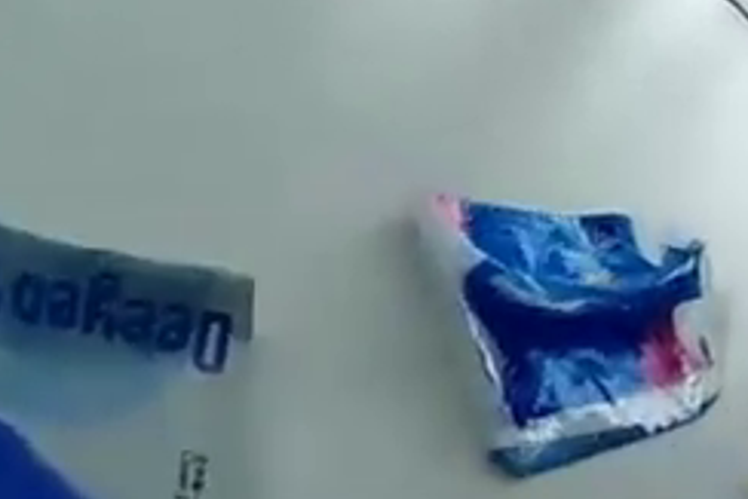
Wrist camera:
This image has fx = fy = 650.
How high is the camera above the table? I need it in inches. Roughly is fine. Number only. 6
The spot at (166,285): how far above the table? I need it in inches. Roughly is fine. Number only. 1
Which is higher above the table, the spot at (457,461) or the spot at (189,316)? spot at (189,316)
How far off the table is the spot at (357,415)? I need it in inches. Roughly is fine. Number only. 0
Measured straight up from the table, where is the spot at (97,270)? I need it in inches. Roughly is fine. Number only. 1
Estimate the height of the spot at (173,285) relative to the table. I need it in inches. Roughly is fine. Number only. 1
